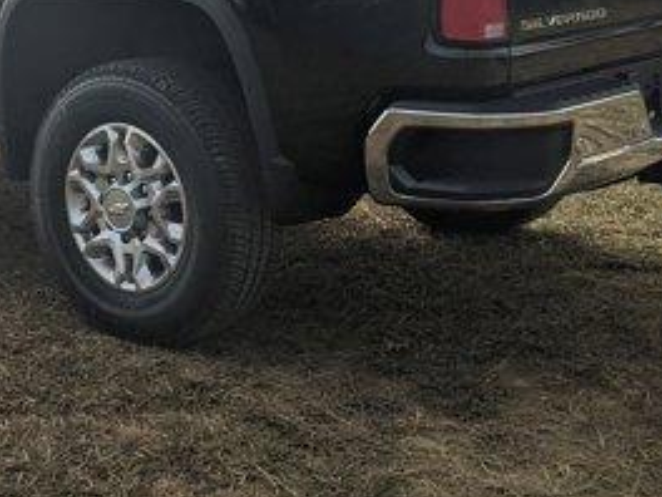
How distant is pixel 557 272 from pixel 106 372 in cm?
178

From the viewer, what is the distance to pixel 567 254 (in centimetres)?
547

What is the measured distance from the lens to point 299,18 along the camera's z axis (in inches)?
154

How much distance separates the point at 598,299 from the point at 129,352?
1.59 m

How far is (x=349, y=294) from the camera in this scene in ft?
16.3

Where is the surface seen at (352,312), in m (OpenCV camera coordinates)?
(0.07, 0.20, 4.81)

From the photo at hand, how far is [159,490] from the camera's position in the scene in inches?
138

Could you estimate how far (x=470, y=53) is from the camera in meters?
3.71

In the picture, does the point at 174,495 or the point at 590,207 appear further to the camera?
the point at 590,207

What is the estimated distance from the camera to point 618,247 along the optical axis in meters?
5.57

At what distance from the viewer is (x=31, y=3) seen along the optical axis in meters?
4.48

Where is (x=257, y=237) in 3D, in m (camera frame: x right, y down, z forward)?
(-0.21, -0.03, 4.22)

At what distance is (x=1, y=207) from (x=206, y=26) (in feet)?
6.74

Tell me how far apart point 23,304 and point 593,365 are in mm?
1811

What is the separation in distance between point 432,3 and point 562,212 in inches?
98.5

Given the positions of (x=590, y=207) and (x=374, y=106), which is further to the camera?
(x=590, y=207)

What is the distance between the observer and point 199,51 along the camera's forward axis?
14.4 feet

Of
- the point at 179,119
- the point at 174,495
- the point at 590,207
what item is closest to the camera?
the point at 174,495

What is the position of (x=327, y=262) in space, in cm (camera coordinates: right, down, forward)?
(-2, 5, 535)

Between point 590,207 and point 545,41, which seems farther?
point 590,207

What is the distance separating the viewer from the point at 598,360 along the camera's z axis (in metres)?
4.43

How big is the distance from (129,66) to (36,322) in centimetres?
91

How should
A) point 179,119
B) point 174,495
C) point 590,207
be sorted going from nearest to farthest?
point 174,495, point 179,119, point 590,207
